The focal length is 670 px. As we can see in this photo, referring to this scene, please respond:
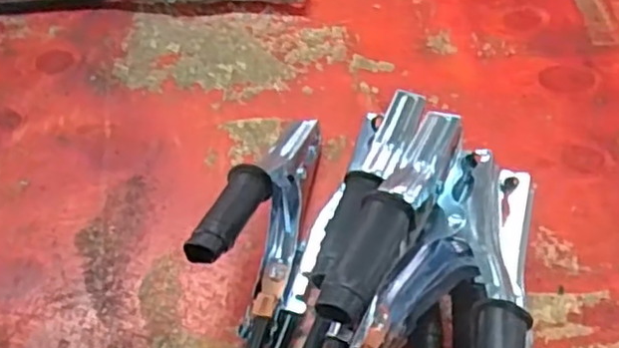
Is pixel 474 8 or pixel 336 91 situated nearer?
pixel 336 91

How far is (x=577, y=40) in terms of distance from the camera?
19.26 inches

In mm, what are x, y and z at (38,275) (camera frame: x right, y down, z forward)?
(-149, 56, 362)

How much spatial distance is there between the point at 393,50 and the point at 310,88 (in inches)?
2.76

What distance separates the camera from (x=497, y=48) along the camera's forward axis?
47.9 centimetres

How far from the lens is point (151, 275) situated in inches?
14.54

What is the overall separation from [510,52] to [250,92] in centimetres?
19.0

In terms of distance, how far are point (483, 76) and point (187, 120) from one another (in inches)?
8.12

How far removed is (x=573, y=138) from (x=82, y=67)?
1.092 feet

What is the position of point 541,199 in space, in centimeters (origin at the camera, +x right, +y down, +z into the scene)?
(13.9, 1.5, 40.5)

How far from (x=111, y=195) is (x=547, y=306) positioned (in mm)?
256

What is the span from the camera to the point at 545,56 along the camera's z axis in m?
0.480

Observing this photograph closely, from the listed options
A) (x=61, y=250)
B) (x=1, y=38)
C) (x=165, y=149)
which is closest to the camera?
(x=61, y=250)

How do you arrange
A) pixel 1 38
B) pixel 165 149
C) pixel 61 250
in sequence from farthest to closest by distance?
pixel 1 38, pixel 165 149, pixel 61 250

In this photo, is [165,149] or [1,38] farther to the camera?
[1,38]

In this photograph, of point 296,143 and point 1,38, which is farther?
point 1,38

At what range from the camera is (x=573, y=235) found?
15.61 inches

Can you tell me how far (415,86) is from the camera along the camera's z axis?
459mm

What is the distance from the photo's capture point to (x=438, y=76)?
18.19 inches

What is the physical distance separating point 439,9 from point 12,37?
31.2cm

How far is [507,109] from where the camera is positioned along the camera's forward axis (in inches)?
17.71

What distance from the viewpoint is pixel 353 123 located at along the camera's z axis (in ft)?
1.431

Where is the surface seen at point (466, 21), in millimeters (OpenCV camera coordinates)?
(116, -113, 491)
